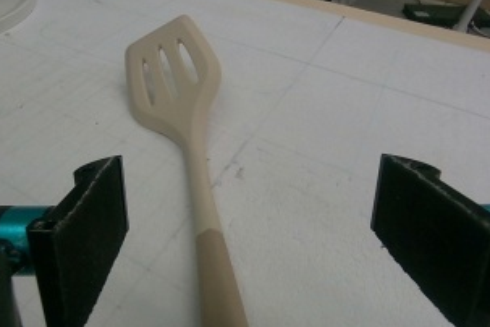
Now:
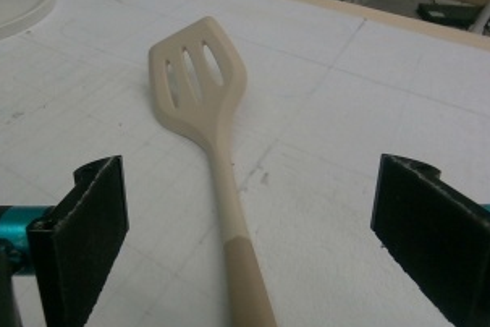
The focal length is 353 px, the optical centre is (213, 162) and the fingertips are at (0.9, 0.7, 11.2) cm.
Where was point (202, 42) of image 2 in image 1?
[178, 41]
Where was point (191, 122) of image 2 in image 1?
[167, 119]
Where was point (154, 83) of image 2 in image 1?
[131, 82]
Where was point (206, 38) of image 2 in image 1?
[181, 36]
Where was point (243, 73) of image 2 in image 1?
[217, 70]
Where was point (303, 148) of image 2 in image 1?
[278, 142]
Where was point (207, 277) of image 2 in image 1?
[179, 270]
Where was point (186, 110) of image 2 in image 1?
[162, 108]
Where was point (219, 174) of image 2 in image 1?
[193, 169]
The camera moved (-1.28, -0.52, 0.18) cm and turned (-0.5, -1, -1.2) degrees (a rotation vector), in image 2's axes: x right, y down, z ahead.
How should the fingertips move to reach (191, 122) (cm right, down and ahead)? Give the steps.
Match in image 1: (167, 119)
Lens distortion: small
With the camera's turn undone = (167, 119) rotated by (0.5, 1, 1.2) degrees = (174, 115)
Parallax in x = 174 - 191 = -17 px
Pixels from centre = 174 - 213 = -39 px
Depth = (focal length * move right - pixels from centre * move ahead) / parallax = (353 * (-1.28) - (-39) * 0.18) / (-17) = (-451.84 - (-7.02)) / (-17) = -444.82 / (-17) = 26.2 cm
Right of the camera = (x - centre x) * depth / focal length = (191 - 213) * 26.2 / 353 = -1.6 cm
Down from the camera = (y - centre y) * depth / focal length = (122 - 162) * 26.2 / 353 = -3.0 cm
From the fingertips = (right, down, depth) - fingertips = (-1.6, -3.0, 26.2) - (0.9, 0.7, 11.2) = (-2.5, -3.7, 15.0) cm
Between the fingers? no
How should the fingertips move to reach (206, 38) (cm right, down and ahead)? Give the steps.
Match in image 1: (181, 36)
Lens distortion: small
With the camera's turn undone = (181, 36) rotated by (0.5, 1, 1.2) degrees = (190, 32)
Parallax in x = 190 - 206 = -16 px
Pixels from centre = 190 - 213 = -23 px
Depth = (focal length * move right - pixels from centre * move ahead) / parallax = (353 * (-1.28) - (-23) * 0.18) / (-16) = (-451.84 - (-4.14)) / (-16) = -447.7 / (-16) = 28.0 cm
Right of the camera ≈ -0.5 cm
Down from the camera ≈ -10.0 cm
From the fingertips = (right, down, depth) - fingertips = (-0.5, -10.0, 28.0) - (0.9, 0.7, 11.2) = (-1.4, -10.7, 16.8) cm
Between the fingers? no
